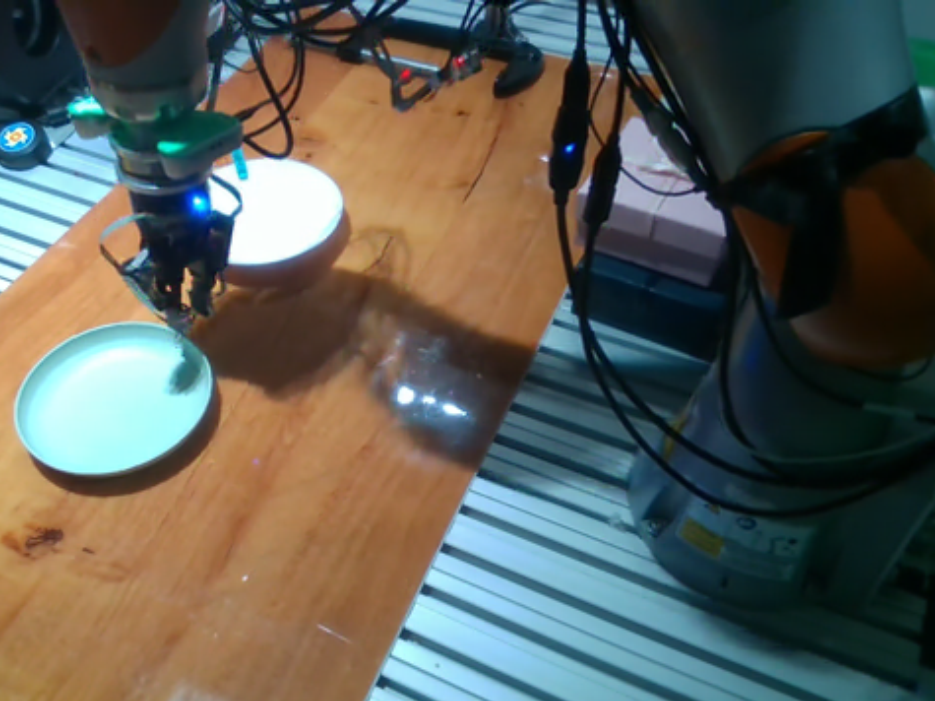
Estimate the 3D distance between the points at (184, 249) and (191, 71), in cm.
18.4
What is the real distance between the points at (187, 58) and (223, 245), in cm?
23.0
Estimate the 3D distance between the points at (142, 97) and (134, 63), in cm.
3.0
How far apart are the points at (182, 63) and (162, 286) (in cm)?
24.8
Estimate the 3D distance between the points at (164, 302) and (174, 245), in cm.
6.2
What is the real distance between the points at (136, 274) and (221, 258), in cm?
11.1
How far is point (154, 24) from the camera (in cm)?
69.1
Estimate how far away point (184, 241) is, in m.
0.876
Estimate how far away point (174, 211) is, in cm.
82.1
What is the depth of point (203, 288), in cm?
93.2
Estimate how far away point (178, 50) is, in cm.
71.9
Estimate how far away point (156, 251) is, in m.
0.852
